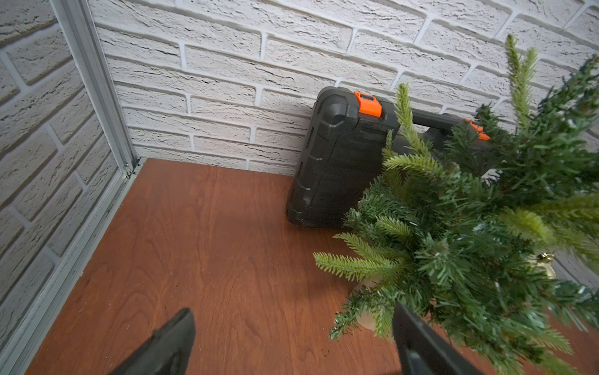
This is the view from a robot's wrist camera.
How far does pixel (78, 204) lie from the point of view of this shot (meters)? ~0.382 m.
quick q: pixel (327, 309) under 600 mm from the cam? Yep.
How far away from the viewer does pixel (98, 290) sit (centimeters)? ~31.5 cm.
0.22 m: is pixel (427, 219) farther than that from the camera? Yep.
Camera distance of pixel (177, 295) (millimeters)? ~336 mm.
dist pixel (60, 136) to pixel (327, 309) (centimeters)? ~52.2 cm.
